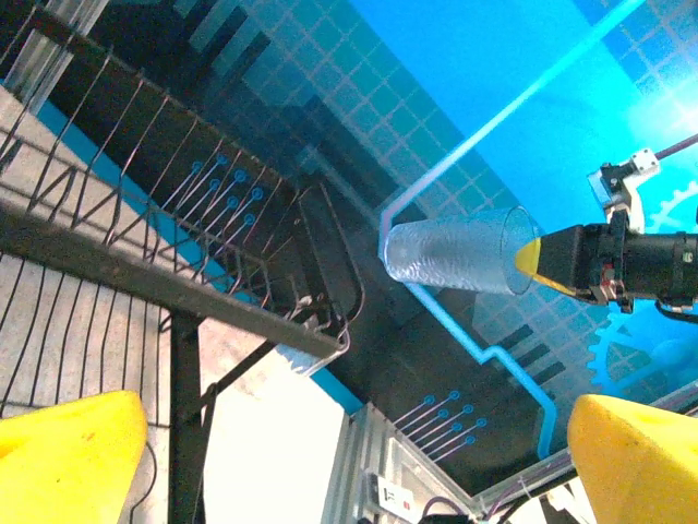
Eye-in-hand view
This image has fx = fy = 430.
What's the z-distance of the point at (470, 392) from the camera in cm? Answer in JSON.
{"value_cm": 71.5}
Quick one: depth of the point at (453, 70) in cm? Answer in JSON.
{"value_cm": 54.9}
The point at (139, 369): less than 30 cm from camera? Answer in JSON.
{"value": false}
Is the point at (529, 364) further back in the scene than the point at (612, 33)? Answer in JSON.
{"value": true}
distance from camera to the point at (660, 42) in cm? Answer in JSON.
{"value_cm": 50.5}
